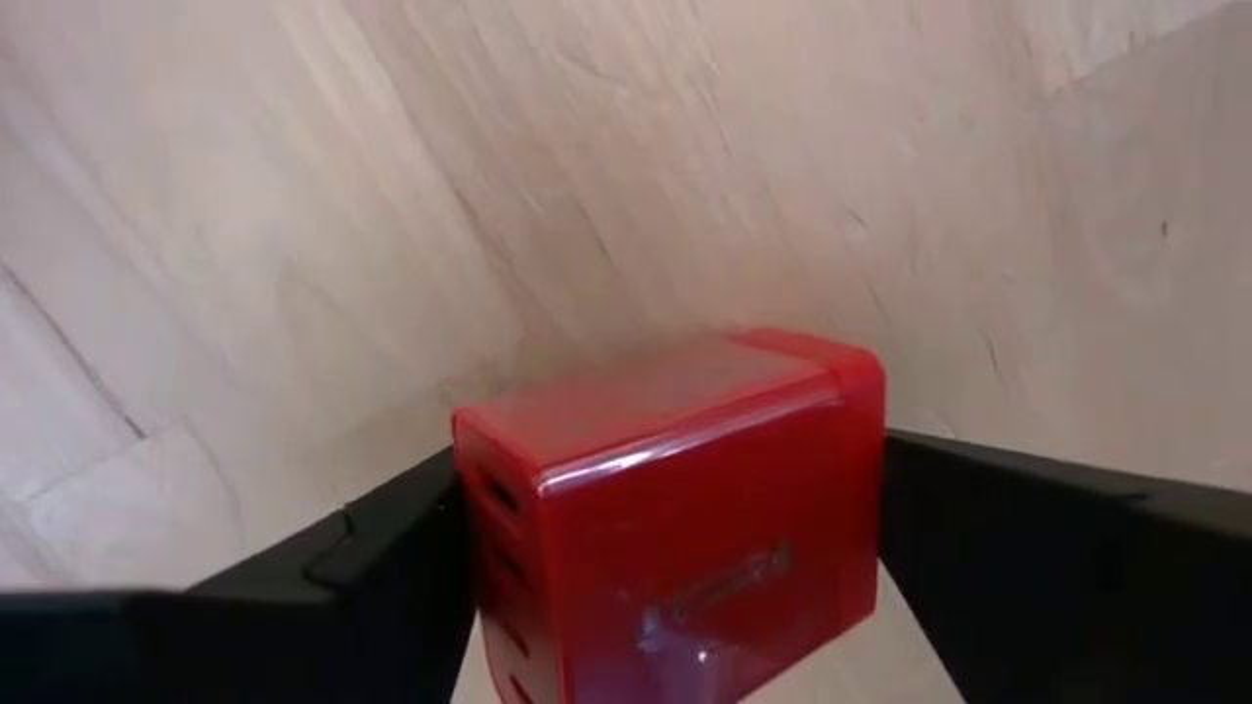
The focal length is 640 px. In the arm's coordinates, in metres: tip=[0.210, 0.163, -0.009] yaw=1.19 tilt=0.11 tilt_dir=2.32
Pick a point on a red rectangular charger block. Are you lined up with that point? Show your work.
Red rectangular charger block: at (671, 476)
Where the gripper would land: (685, 456)
Gap right in the image ≈ -0.006 m
Gap up in the image ≈ 0.013 m (as if seen from straight overhead; perspective puts the point's pixel below the landing spot)
Image right, in the arm's axes = (cos(yaw), sin(yaw)) = (cos(1.19), sin(1.19)) = (0.372, 0.928)
Image up, in the arm's axes = (-sin(yaw), cos(yaw)) = (-0.928, 0.372)
Move = gap right × image right + gap up × image up = -0.006 × (0.372, 0.928) + 0.013 × (-0.928, 0.372) = (-0.014, -0.001) m
New position = tip + move = (0.210, 0.163) + (-0.014, -0.001) = (0.196, 0.162) m
Distance to move = √((-0.014)² + (-0.001)²) = 0.014 m
Lined up (within 0.02 m)? 0.014 < 0.02, so yes
